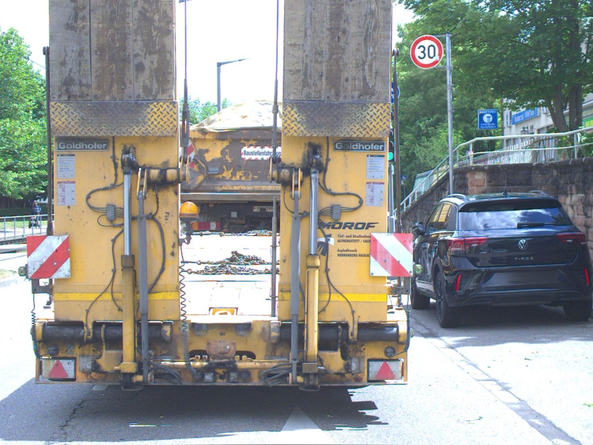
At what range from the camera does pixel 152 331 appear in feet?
27.3

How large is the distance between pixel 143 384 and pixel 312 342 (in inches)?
44.6

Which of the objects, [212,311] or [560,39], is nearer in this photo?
[212,311]

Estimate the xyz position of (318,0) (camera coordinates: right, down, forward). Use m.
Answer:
(0.14, -1.44, 8.30)

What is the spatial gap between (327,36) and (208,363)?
231 cm

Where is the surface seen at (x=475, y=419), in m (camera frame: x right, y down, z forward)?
(1.25, 1.37, 8.93)

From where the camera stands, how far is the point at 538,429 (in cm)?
866

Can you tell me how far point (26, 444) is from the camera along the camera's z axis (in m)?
7.91

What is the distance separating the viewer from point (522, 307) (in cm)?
1453

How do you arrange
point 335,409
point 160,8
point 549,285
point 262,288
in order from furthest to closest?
1. point 549,285
2. point 262,288
3. point 335,409
4. point 160,8

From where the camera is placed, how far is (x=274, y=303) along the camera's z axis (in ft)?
29.1

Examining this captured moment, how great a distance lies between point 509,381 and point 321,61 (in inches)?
150

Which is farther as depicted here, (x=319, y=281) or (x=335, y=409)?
(x=335, y=409)

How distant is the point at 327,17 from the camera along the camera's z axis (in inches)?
326

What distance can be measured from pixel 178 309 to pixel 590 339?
6.42 meters

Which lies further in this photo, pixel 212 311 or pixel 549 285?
pixel 549 285

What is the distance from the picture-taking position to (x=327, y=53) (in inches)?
327

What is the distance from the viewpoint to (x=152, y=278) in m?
8.27

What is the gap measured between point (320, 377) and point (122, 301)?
4.69 ft

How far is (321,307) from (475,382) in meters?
2.86

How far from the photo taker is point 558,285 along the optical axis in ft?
46.9

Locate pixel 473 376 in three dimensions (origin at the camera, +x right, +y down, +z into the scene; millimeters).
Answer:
(1546, 1338, 11144)

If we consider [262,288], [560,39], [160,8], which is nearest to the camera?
[160,8]
